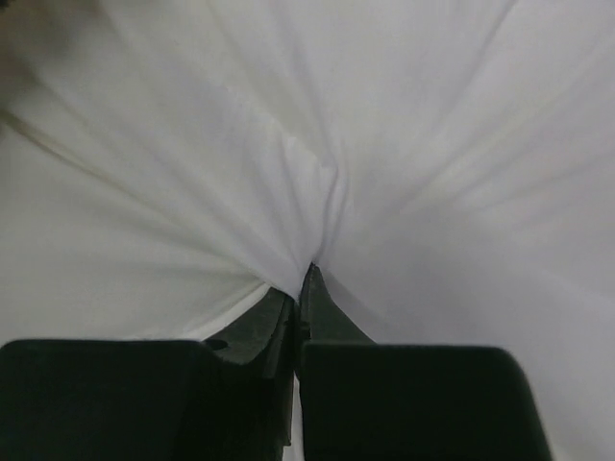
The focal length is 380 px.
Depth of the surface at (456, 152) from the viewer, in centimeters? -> 14.8
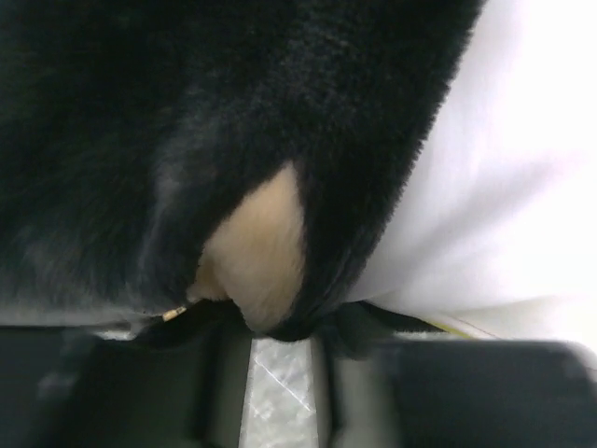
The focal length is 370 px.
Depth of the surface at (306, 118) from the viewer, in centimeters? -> 10.6
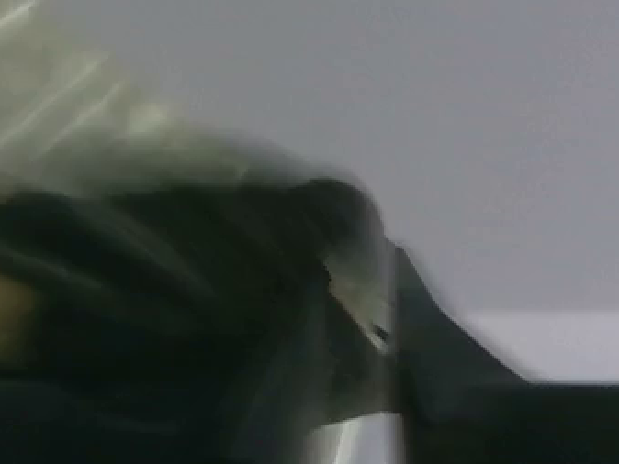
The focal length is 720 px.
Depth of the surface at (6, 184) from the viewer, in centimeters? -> 38.0
